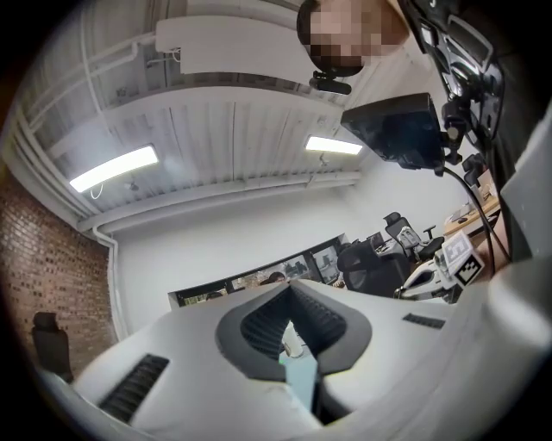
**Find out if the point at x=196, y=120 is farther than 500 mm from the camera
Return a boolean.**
True

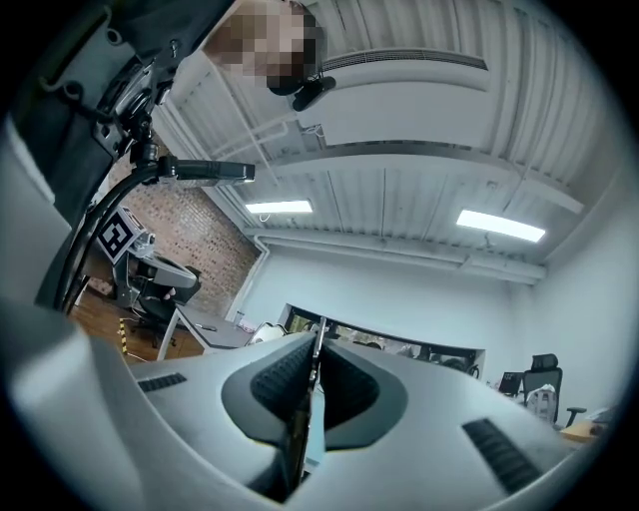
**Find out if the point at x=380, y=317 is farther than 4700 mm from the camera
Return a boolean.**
False

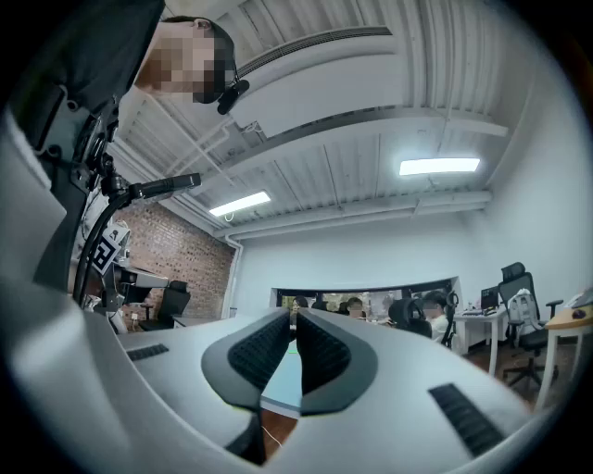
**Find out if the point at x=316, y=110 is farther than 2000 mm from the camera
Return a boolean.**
False

